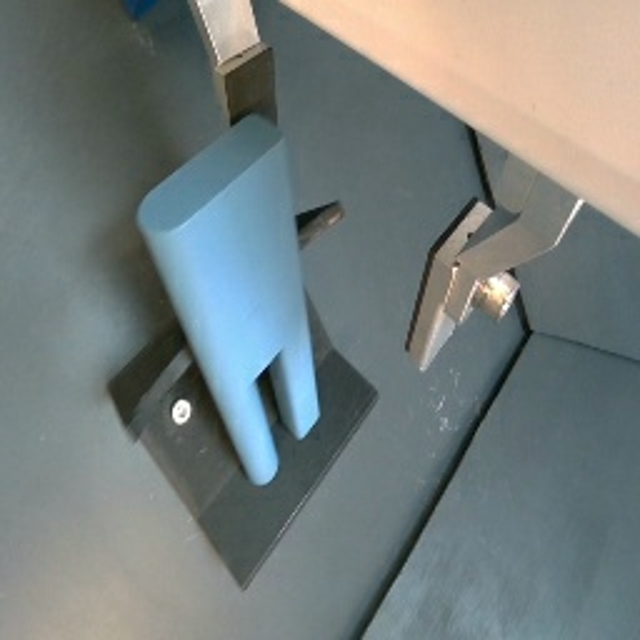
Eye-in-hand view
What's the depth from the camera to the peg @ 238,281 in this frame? 5.6 inches
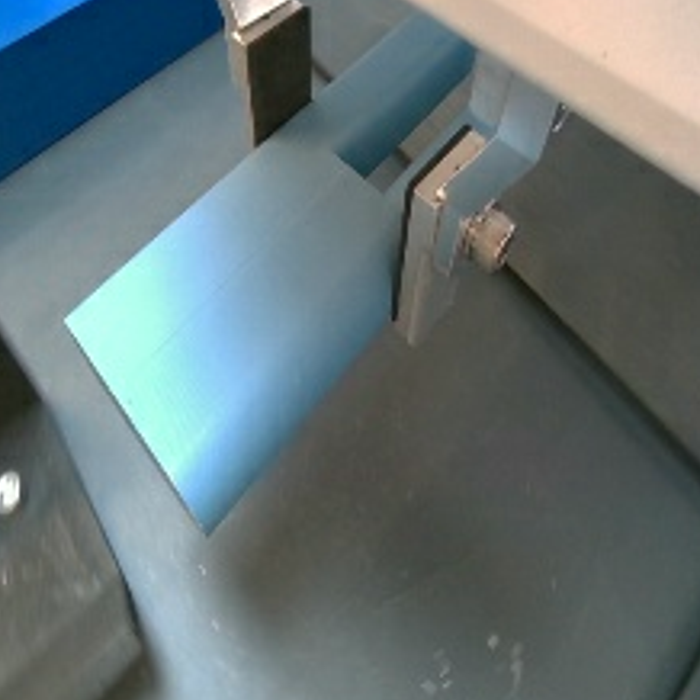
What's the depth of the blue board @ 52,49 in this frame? 10.1 inches
